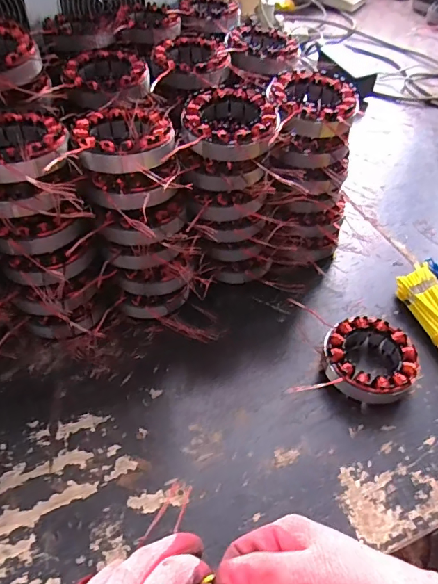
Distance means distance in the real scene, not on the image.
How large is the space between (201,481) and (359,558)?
5.68 inches

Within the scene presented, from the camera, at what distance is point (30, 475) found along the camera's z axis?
14.18 inches

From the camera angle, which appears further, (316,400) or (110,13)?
(110,13)

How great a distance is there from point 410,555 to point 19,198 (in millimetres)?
689

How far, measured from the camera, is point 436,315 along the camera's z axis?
46.9cm

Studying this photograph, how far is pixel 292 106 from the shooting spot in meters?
0.416

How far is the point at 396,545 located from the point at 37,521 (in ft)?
0.884

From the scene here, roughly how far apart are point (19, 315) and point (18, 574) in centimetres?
21.9

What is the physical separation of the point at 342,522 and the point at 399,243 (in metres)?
0.357

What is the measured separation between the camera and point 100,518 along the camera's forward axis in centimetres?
34.0

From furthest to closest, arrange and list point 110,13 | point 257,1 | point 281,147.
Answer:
1. point 257,1
2. point 110,13
3. point 281,147

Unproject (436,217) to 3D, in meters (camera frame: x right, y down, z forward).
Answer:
(0.297, -0.102, 0.618)

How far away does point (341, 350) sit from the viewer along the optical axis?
0.425 m

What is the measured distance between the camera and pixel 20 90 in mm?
402

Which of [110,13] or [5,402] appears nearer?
[5,402]

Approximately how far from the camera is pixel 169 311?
466 mm

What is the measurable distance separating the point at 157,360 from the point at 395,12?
1.317m

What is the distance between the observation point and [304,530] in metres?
0.277

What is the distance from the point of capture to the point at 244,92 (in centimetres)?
43.3

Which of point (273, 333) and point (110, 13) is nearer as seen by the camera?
point (273, 333)

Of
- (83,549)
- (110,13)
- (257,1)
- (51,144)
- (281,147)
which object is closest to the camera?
(83,549)

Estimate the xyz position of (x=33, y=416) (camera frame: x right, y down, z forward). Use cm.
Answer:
(-16.3, 10.9, 39.8)

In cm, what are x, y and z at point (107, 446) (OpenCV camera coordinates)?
(-9.4, 13.0, 38.0)
